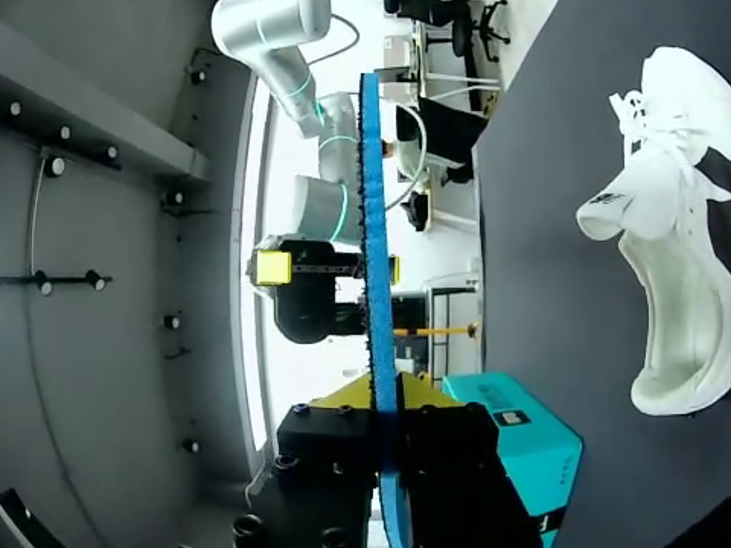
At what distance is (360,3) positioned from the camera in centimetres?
325.7

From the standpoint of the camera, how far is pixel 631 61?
0.206 metres

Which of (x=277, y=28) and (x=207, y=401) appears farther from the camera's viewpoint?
(x=207, y=401)

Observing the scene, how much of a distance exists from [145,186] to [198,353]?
180.5 centimetres

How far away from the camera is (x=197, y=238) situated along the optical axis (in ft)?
10.107

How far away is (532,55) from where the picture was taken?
17.81 inches

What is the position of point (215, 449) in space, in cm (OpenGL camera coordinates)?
(-177.9, -207.7, -307.4)

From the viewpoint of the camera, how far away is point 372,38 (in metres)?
3.254

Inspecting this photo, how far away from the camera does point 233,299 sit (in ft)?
9.954

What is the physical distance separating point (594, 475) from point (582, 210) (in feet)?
1.284

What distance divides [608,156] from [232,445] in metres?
3.985

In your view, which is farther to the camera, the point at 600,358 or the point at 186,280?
the point at 186,280

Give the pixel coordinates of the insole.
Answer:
(373, 261)

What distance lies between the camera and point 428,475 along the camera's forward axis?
6.6 centimetres

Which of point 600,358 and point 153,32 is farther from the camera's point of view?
point 153,32

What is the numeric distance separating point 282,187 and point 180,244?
1.303 metres

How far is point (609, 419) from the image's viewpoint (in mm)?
291

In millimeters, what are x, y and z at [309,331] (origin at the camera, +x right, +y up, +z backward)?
(-61, -63, -345)
